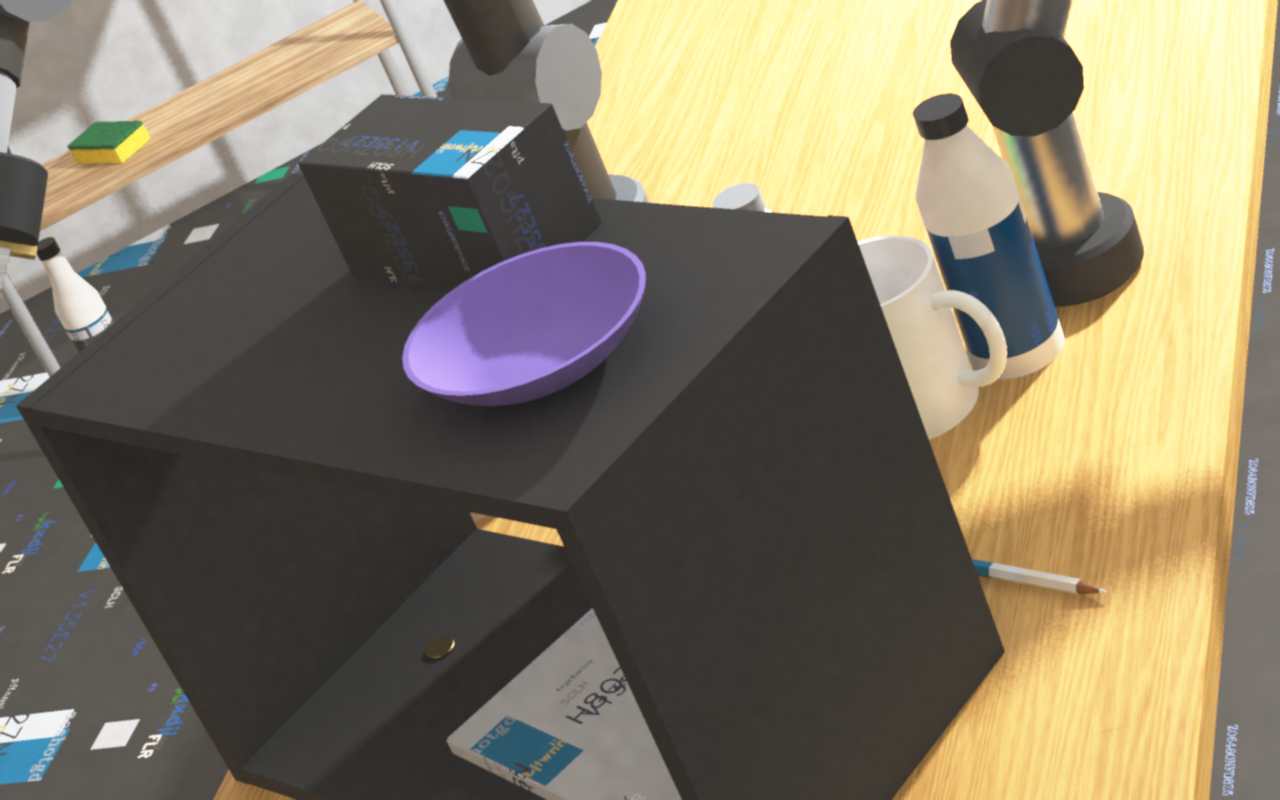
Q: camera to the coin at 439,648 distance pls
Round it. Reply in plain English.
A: From the lens, the coin at 439,648 is about 1.5 metres away.
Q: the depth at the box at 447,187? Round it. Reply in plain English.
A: The box at 447,187 lies at roughly 1.2 metres from the camera.
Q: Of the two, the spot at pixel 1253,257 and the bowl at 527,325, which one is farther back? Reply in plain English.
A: Checking the spot at pixel 1253,257 against the bowl at 527,325, the farther from the camera turns out to be the spot at pixel 1253,257.
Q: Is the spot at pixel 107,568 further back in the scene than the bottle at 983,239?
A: Yes
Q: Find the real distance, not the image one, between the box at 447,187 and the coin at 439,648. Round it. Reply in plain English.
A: The coin at 439,648 lies at a distance from the box at 447,187 of about 0.4 metres.
